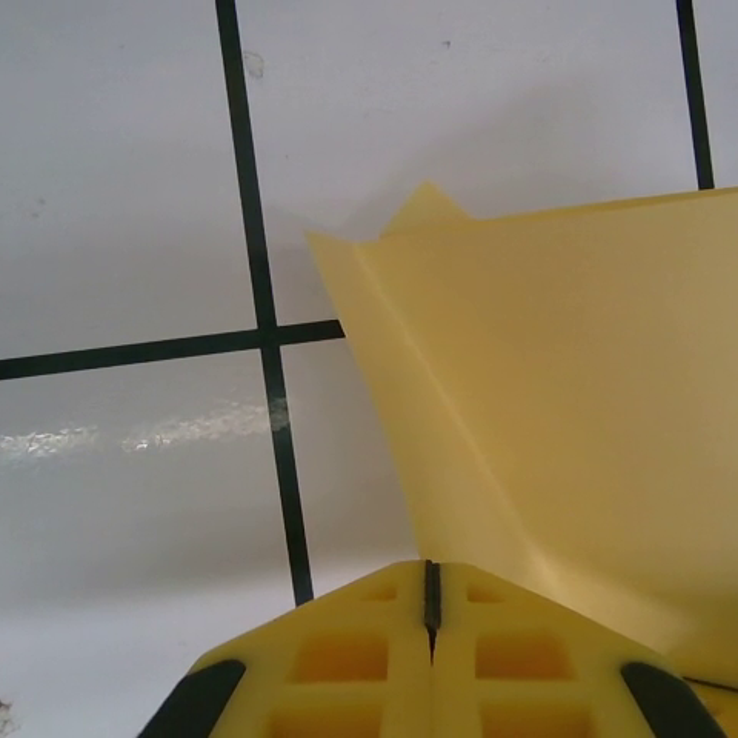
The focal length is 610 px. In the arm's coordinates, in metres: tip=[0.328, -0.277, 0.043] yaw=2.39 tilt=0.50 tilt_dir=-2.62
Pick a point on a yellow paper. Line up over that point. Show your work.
Yellow paper: at (597, 375)
Where the gripper would land: (406, 536)
Offset right in the image ≈ 0.041 m
Offset up in the image ≈ 0.034 m
Image right, in the arm's axes = (cos(yaw), sin(yaw)) = (cos(2.39), sin(2.39)) = (-0.731, 0.683)
Image up, in the arm's axes = (-sin(yaw), cos(yaw)) = (-0.683, -0.731)
Move = offset right × image right + offset up × image up = 0.041 × (-0.731, 0.683) + 0.034 × (-0.683, -0.731) = (-0.053, 0.003) m
Goal = tip + move = (0.328, -0.277) + (-0.053, 0.003) = (0.275, -0.274) m
Length of the move = √((-0.053)² + 0.003²) = 0.053 m
Lined up already (within 0.02 m)? 0.053 ≥ 0.02, so no
